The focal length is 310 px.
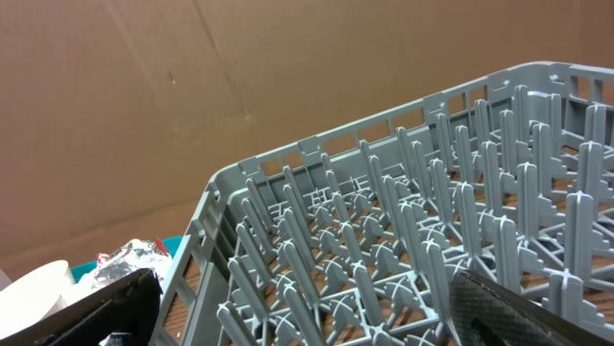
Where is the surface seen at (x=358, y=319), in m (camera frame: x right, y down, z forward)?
(0.045, 0.124, 0.261)

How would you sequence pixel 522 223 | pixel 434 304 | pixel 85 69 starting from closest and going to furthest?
1. pixel 434 304
2. pixel 522 223
3. pixel 85 69

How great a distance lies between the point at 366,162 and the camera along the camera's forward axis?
440mm

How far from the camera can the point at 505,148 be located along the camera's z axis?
36.5 centimetres

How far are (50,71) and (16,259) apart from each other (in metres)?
0.497

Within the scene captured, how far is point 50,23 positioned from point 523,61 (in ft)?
2.713

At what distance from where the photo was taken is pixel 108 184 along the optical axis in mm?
663

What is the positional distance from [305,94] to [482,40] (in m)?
0.317

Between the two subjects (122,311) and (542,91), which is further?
(542,91)

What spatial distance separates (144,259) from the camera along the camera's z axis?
0.437 meters

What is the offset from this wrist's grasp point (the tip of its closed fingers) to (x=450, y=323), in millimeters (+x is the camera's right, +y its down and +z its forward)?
(112, 81, 142)

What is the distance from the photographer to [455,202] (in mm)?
341

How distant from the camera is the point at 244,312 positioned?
309mm

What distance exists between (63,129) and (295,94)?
0.467 m

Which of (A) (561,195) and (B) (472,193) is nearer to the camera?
(B) (472,193)

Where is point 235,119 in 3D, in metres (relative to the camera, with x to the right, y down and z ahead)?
(-0.131, -0.099, 0.596)

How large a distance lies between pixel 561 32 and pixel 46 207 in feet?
3.528

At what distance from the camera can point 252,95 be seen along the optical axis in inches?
22.67

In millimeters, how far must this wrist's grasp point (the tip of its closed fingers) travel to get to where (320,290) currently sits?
240

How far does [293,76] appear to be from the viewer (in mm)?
560

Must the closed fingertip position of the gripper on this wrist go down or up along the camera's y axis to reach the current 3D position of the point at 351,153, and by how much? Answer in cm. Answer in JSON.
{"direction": "up", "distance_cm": 6.2}

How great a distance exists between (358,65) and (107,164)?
541 millimetres

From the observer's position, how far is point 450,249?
29.8cm

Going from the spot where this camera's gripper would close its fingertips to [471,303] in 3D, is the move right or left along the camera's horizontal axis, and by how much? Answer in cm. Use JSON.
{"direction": "right", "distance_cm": 4.6}

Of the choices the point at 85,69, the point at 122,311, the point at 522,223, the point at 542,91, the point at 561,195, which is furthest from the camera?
the point at 85,69

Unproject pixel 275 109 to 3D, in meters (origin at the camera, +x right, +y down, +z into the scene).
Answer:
(-0.053, -0.117, 0.585)

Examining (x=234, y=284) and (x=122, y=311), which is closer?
(x=122, y=311)
